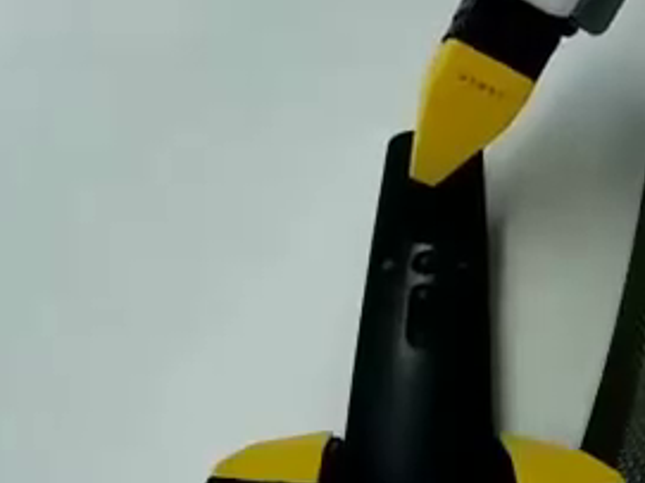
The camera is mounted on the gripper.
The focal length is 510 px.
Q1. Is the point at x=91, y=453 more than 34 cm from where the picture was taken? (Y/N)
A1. N

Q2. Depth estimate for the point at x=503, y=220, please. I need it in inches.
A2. It's roughly 6.9 in from the lens.

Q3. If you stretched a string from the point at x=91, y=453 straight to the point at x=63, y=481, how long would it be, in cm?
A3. Approximately 1.6 cm.

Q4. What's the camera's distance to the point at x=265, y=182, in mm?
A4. 207 mm from the camera.

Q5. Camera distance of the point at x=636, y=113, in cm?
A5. It's about 19.9 cm away.

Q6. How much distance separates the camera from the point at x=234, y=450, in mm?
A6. Maybe 137 mm.

